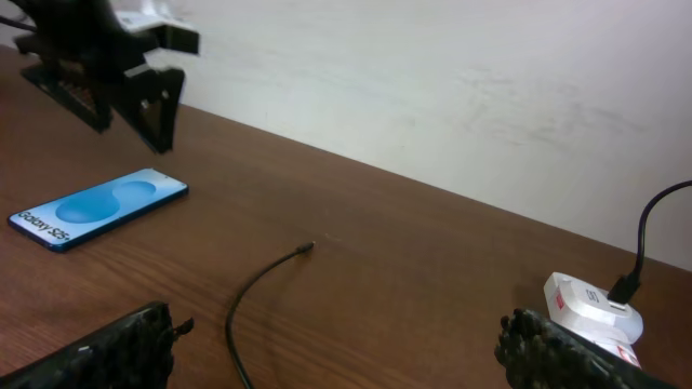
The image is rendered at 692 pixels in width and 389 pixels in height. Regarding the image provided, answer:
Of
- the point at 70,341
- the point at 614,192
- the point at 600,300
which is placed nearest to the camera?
the point at 70,341

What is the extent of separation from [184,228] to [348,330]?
21.1 cm

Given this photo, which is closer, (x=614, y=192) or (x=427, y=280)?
(x=427, y=280)

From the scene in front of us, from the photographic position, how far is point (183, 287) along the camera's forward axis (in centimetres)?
31.2

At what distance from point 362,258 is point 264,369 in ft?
0.567

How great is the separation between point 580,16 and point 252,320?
21.76 inches

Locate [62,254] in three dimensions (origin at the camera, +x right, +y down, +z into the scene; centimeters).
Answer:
(-25.5, 5.5, 31.5)

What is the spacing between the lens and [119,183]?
16.49 inches

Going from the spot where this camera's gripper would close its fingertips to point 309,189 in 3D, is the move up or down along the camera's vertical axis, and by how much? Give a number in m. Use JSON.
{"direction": "up", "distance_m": 0.041}

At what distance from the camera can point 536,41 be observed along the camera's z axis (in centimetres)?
49.3

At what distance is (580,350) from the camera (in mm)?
68

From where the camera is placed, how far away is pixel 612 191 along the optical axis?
53.8 centimetres

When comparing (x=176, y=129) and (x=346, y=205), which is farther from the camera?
(x=176, y=129)

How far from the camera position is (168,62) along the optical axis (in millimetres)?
692

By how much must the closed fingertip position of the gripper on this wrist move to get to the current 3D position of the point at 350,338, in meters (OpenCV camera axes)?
(0.007, 0.091, 0.209)

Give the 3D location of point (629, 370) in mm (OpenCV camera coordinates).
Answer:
(51, 31, 62)

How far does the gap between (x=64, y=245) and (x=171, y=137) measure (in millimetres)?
137

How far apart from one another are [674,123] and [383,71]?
41.5cm

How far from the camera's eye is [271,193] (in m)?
0.486

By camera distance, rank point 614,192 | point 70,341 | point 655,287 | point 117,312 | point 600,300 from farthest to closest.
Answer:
point 614,192
point 655,287
point 600,300
point 117,312
point 70,341

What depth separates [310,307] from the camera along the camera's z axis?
1.064 ft

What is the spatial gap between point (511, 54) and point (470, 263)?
0.311 m

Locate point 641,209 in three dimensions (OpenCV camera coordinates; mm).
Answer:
(460, 24, 534)

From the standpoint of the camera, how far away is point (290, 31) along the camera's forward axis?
596 millimetres

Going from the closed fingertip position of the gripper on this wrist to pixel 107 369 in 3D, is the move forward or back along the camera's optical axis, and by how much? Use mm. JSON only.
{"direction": "back", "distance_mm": 25}

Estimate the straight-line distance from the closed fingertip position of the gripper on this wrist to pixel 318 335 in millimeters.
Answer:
222
